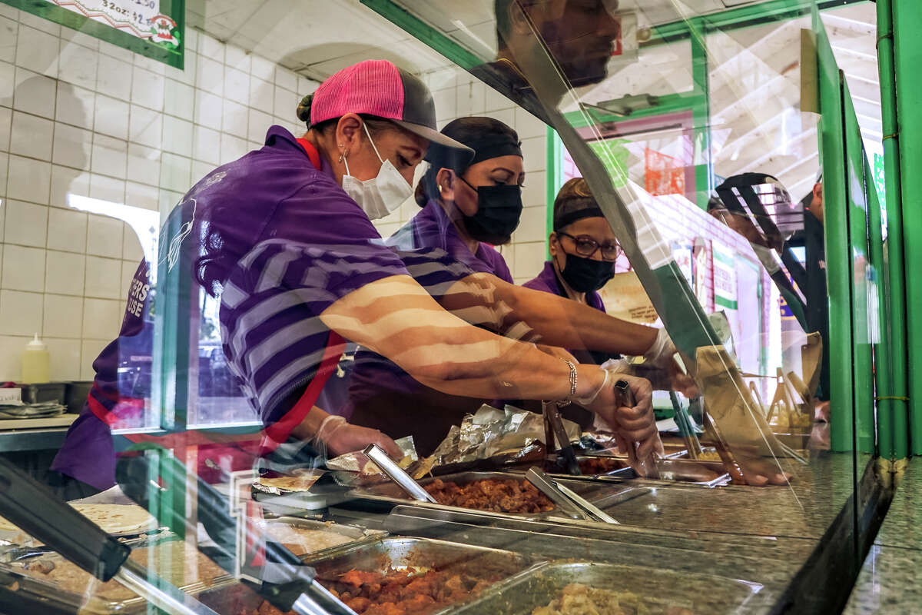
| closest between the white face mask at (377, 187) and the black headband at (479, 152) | white face mask |
